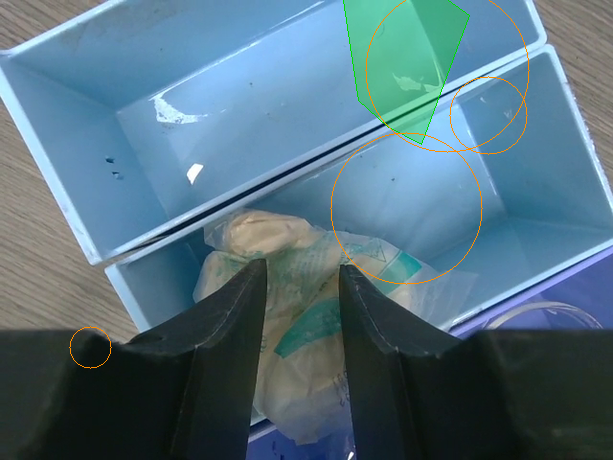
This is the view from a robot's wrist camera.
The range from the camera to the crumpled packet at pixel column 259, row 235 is 14.4 centimeters.
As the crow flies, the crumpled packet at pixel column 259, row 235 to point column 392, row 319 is 7.0 centimeters.
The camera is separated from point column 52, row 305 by 19.7 centimeters.
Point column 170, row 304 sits 14.2 centimeters from the camera.
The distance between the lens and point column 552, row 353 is 3.3 centimeters.
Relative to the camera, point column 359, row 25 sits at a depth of 18.6 centimeters.
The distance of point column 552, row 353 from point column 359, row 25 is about 19.0 centimeters.
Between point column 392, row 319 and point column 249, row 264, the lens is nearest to point column 392, row 319.
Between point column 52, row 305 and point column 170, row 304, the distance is 10.1 centimeters.
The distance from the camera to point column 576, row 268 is 13.2 centimeters.
